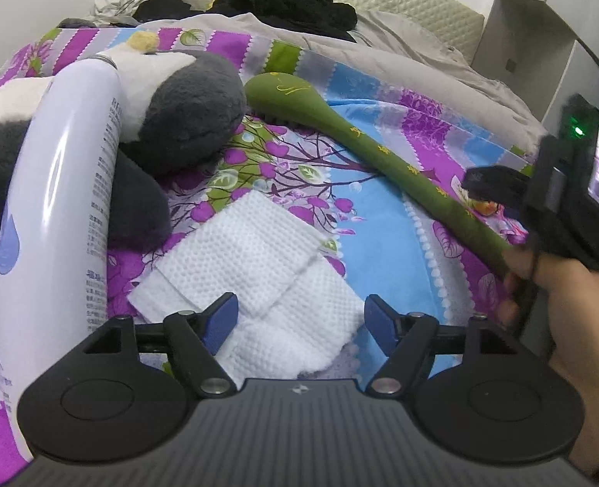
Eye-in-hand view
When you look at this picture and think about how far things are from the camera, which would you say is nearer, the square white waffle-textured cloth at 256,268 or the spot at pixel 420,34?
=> square white waffle-textured cloth at 256,268
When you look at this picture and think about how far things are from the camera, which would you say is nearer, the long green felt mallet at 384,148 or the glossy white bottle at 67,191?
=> glossy white bottle
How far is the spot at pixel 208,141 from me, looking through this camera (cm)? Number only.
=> 20.3
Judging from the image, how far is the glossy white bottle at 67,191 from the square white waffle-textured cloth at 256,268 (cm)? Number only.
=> 11.1
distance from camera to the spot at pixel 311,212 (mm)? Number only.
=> 229
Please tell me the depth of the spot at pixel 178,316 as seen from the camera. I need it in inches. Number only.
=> 3.8
